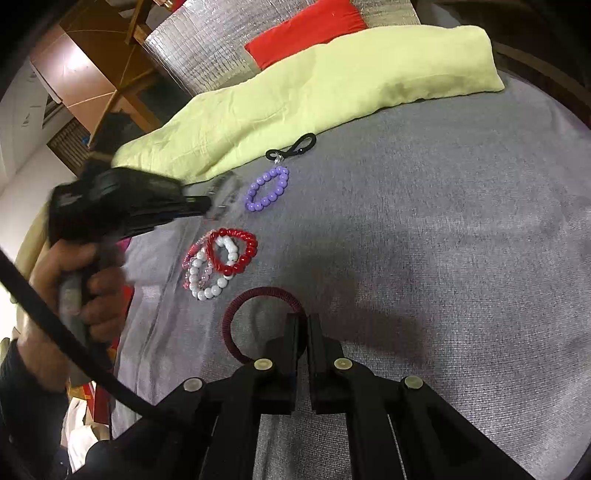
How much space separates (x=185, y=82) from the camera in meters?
0.670

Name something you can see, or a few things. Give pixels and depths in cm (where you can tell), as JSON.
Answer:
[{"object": "small ring", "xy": [291, 147]}, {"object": "pale green folded cloth", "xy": [314, 85], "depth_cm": 25.7}, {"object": "dark red wrapped bangle", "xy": [258, 293]}, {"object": "purple bead bracelet", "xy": [267, 189]}, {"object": "grey bedcover", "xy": [424, 221], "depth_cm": 13.8}, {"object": "red cushion", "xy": [306, 29]}]

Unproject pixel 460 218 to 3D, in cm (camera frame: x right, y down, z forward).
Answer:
(11.0, -2.9, 12.5)

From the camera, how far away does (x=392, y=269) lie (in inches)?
5.28

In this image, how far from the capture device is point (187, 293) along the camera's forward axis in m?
0.228

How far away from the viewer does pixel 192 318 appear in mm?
203

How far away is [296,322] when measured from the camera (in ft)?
0.369

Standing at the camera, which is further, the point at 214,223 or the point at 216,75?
the point at 216,75

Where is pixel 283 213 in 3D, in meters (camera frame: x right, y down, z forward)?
(-0.014, -0.044, 0.212)

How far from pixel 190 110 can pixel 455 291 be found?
27.75 inches

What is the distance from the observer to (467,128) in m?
0.157

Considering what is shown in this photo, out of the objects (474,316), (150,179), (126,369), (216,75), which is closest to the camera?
(474,316)

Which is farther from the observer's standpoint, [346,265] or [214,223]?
[214,223]

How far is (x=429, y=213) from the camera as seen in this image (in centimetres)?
13.9

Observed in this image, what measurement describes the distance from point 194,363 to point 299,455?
0.401 feet

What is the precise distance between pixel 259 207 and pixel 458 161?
20.0 cm

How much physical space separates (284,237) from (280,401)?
14.7cm

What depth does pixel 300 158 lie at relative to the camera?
25.3cm
